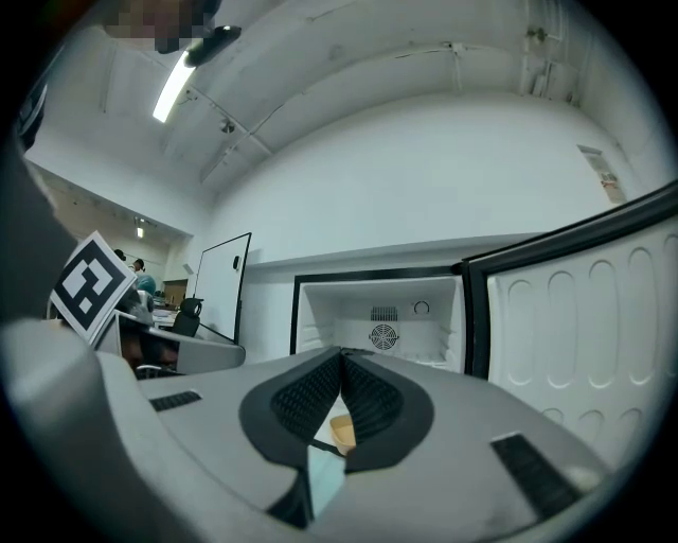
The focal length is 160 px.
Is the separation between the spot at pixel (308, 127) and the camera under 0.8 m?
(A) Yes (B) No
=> B
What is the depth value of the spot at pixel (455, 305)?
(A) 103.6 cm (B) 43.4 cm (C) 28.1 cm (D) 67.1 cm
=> C
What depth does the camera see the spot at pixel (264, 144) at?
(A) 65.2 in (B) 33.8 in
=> A
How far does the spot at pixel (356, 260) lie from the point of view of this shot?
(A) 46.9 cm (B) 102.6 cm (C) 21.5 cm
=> B
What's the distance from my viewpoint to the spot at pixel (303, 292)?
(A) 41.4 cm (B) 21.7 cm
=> A
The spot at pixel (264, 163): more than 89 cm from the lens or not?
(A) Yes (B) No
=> A
